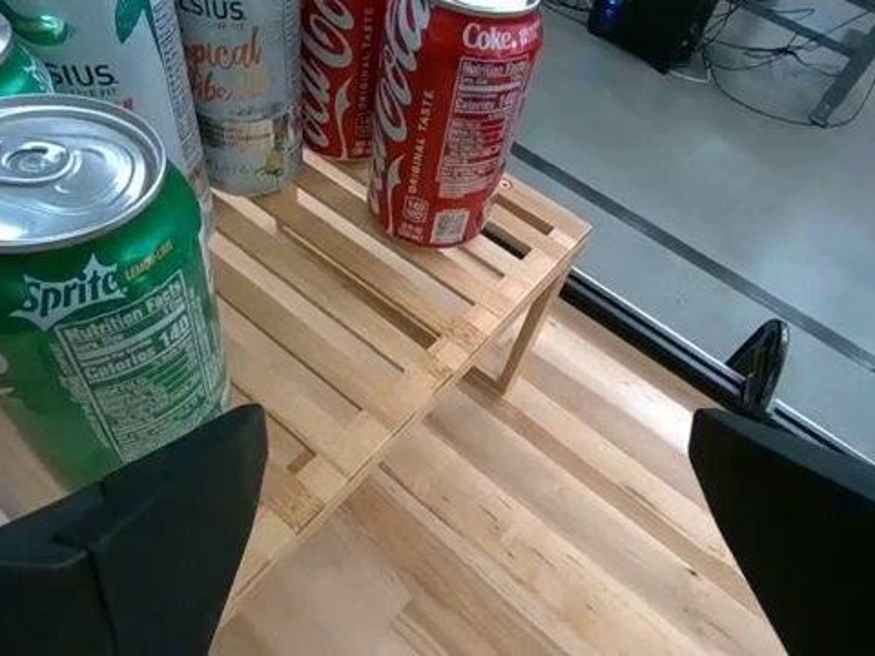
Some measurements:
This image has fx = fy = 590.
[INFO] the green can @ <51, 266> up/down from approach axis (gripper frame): up by 1.0 inches
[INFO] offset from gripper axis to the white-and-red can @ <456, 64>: left by 0.1 inches, up by 2.8 inches
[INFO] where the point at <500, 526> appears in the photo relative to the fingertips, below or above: below
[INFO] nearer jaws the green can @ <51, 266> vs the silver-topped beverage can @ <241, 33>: the green can
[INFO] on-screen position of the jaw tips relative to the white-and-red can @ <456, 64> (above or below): below
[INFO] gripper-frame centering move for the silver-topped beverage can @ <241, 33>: left by 3.6 inches, up by 3.3 inches
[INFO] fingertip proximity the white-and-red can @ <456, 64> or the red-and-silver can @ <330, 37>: the white-and-red can
